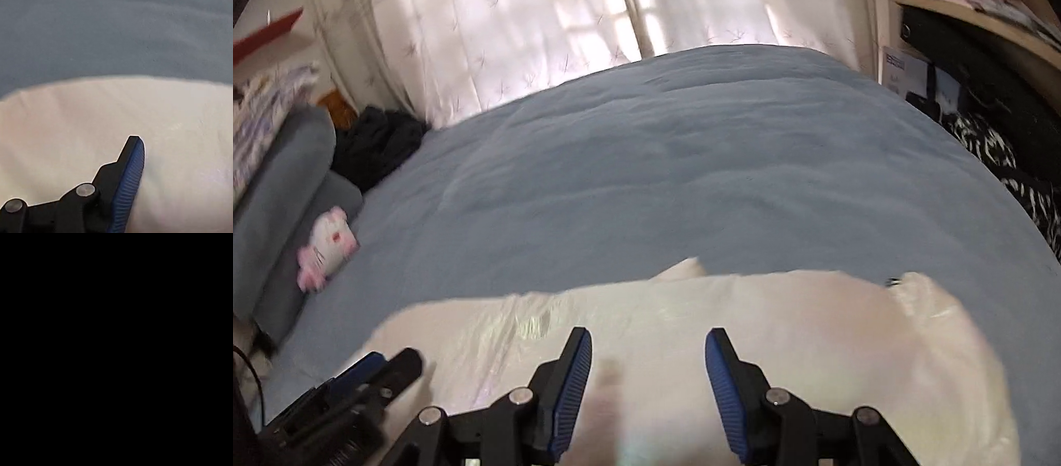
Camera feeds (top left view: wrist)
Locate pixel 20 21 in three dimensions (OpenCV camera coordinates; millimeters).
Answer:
(-149, -129, 336)

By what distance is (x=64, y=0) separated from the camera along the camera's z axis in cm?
35.1

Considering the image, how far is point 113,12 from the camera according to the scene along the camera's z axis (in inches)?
12.75

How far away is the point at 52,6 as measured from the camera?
0.35 metres

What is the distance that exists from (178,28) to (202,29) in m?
0.03

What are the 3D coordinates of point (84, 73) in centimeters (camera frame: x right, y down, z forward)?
(-3.4, -4.4, 26.4)

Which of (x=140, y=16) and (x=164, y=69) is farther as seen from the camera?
(x=140, y=16)

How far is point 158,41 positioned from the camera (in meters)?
0.28

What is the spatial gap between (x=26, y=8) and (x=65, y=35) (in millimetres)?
112

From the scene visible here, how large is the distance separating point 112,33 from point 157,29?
57 millimetres

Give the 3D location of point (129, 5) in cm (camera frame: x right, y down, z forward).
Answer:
(1.3, -15.2, 32.9)

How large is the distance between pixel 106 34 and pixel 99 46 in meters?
0.02

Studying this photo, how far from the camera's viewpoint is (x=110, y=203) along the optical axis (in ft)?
0.29

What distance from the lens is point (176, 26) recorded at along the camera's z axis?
29.7cm

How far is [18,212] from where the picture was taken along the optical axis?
0.280 ft

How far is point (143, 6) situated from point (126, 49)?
9.2cm

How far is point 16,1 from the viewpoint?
0.37 m

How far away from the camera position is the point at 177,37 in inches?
11.27

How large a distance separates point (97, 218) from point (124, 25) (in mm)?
268
